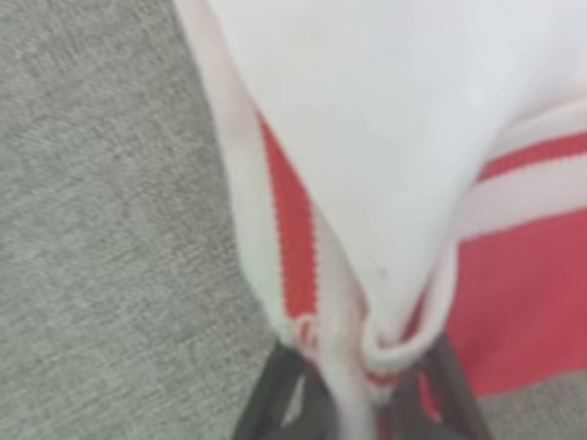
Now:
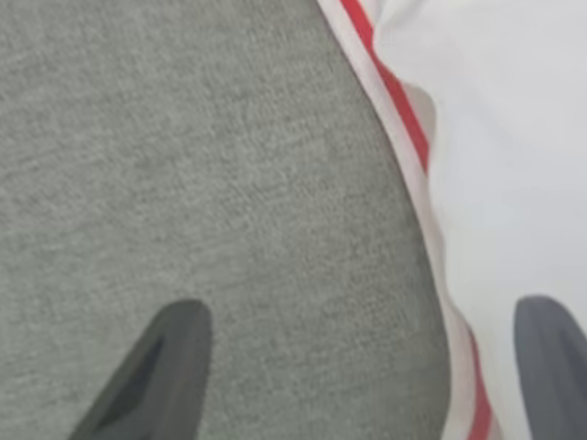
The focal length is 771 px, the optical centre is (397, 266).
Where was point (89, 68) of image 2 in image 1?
out of view
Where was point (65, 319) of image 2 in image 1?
out of view
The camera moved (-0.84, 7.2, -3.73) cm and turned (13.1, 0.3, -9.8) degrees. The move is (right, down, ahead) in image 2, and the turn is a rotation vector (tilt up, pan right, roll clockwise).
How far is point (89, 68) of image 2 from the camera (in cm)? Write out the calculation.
In image 1: out of view, so can't triangulate
Estimated depth ≈ 16.5 cm
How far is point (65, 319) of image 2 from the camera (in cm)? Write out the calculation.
In image 1: out of view, so can't triangulate
Estimated depth ≈ 15.7 cm
